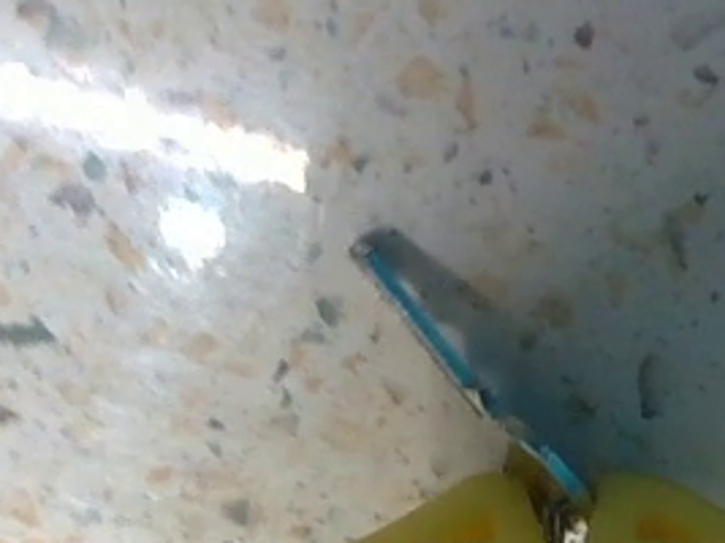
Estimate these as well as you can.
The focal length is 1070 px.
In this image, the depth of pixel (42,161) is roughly 9 centimeters.
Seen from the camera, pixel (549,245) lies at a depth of 9 centimeters.
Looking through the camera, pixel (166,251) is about 9 centimeters away.
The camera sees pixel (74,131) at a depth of 9 centimeters.
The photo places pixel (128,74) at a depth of 9 centimeters.
